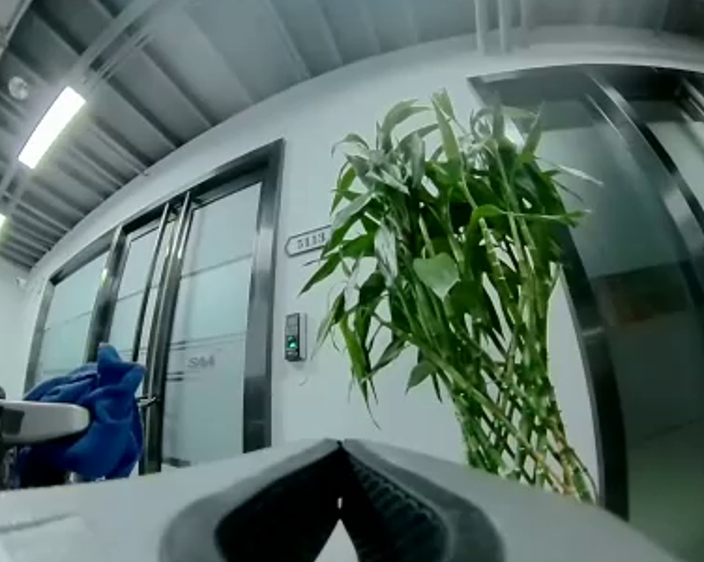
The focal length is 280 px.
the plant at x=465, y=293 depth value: 446mm
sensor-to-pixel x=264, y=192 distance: 1502mm
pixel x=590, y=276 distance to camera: 864mm
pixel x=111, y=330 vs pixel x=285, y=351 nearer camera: pixel x=285, y=351
